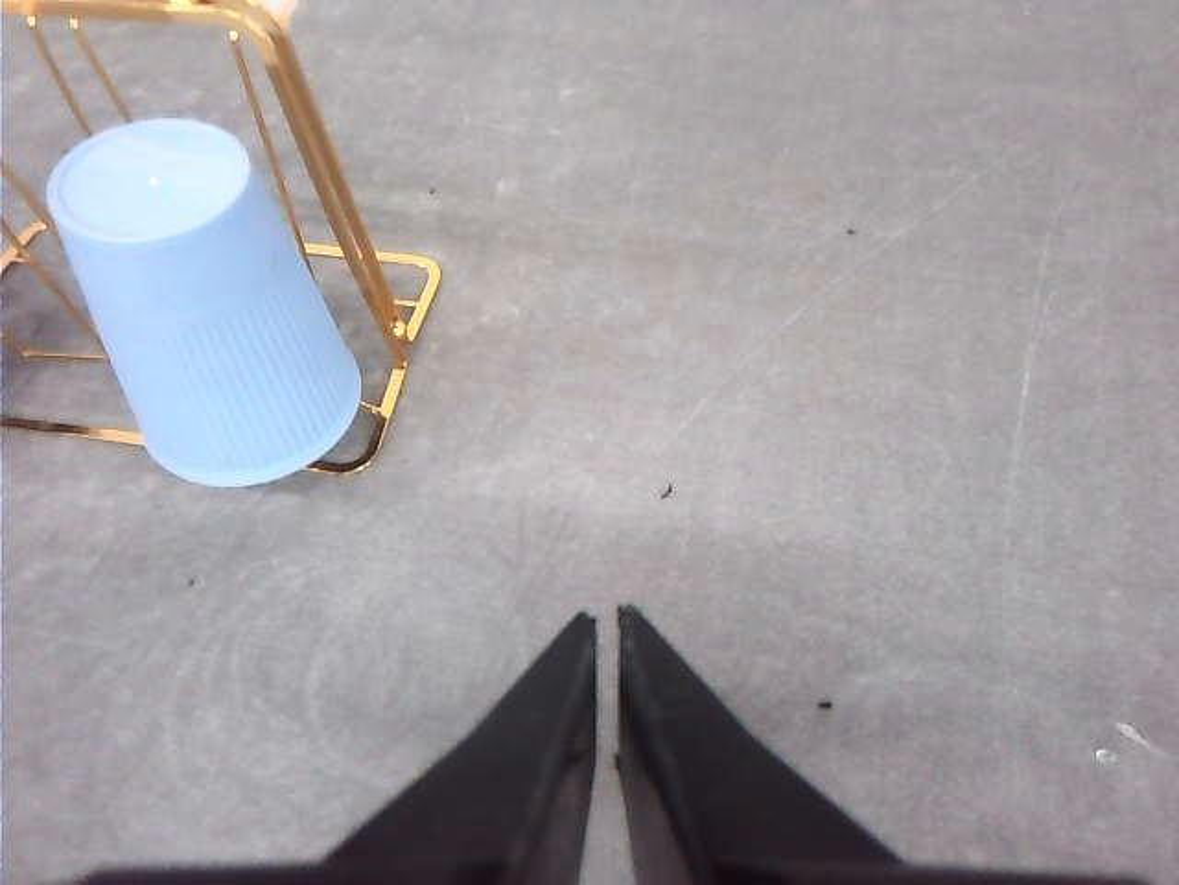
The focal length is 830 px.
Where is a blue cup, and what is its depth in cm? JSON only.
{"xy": [231, 358], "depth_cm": 26.7}
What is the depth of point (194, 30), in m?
0.549
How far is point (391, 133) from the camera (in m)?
0.486
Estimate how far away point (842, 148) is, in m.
0.467
